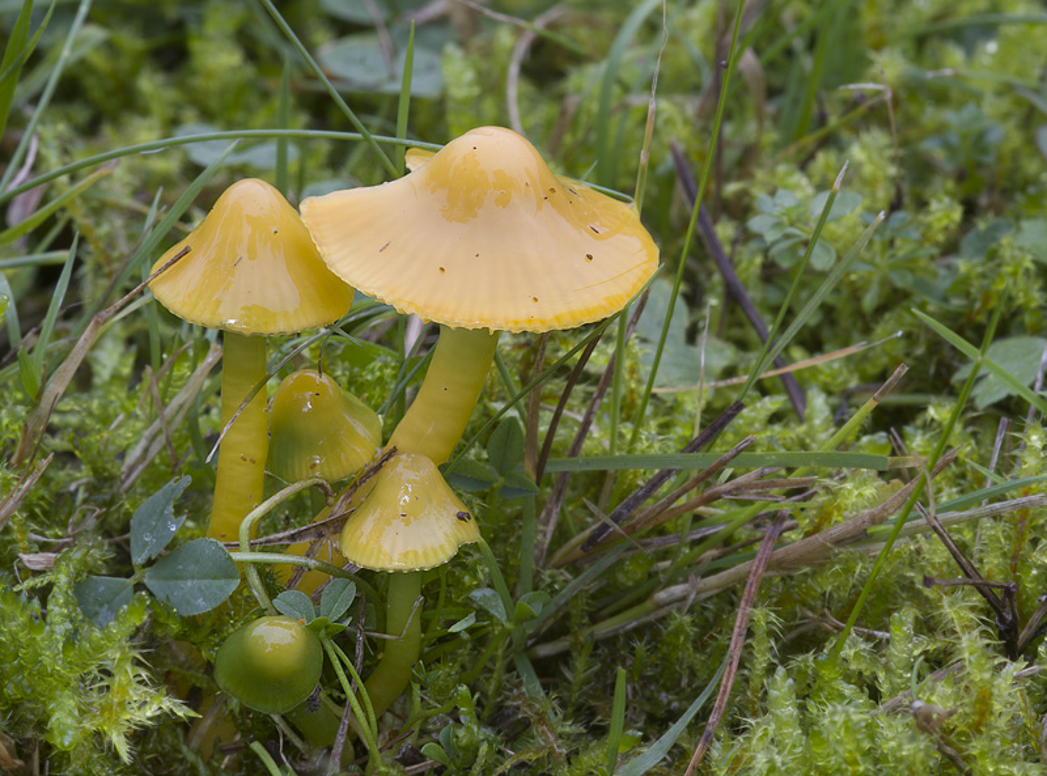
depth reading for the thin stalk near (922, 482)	13 centimeters.
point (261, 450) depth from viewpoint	14 centimeters.
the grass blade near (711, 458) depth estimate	14 centimeters.
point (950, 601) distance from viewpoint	15 centimeters.
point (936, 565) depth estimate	16 centimeters.
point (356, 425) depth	14 centimeters.
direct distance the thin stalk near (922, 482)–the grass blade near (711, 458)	2 centimeters.
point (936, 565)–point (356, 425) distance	7 centimeters.
